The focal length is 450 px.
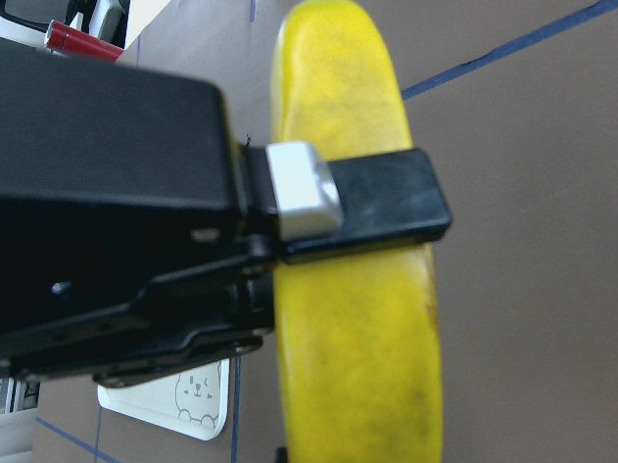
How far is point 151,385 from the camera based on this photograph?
637 mm

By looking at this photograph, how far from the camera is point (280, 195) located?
8.1 centimetres

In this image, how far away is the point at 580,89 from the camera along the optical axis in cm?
28.6

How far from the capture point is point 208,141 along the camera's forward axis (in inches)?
2.92

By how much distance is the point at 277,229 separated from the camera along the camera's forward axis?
3.25 inches

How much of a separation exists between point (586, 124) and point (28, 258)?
30.8 cm

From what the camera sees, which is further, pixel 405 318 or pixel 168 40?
pixel 168 40

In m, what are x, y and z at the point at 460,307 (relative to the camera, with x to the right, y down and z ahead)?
(0.107, 0.054, 0.321)

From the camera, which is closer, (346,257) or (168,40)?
(346,257)

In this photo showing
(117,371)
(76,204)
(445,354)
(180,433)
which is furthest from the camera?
(180,433)

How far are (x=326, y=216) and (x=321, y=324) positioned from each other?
23 mm

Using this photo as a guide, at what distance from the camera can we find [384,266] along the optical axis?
3.73 inches

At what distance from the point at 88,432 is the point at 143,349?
82.7 centimetres

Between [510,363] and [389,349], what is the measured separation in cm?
23.7

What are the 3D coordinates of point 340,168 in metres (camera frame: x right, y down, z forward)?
(0.007, -0.013, 0.095)

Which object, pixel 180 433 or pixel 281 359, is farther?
pixel 180 433

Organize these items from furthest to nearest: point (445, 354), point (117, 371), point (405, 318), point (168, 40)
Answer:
1. point (168, 40)
2. point (445, 354)
3. point (117, 371)
4. point (405, 318)

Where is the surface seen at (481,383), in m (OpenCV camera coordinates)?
(0.115, 0.101, 0.302)

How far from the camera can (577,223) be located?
0.28m

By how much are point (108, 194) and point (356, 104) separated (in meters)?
0.06

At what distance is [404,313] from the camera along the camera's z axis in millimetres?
93

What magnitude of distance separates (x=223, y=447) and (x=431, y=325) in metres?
0.47

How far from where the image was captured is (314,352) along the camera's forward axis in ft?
0.30
